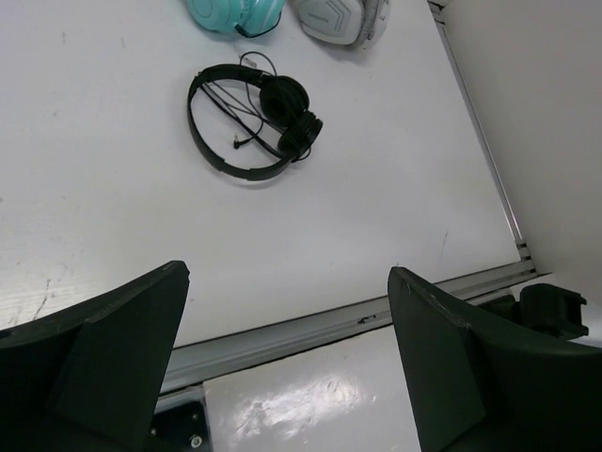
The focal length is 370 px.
Query: Distance of the headband at pixel (x=233, y=170) from the lens? [centimetres]
Result: 46.5 cm
Query: Would the headphones at pixel (x=252, y=118) be more than 32 cm from the camera in this shot?
Result: Yes
Query: If I'm looking through this camera, how far away is the spot at pixel (x=562, y=141)? [centimetres]
Result: 77.2 cm
Query: If I drew a straight line from the headphones at pixel (x=252, y=118) to the spot at pixel (x=562, y=141), how long would it be? [centimetres]
Result: 66.9 cm
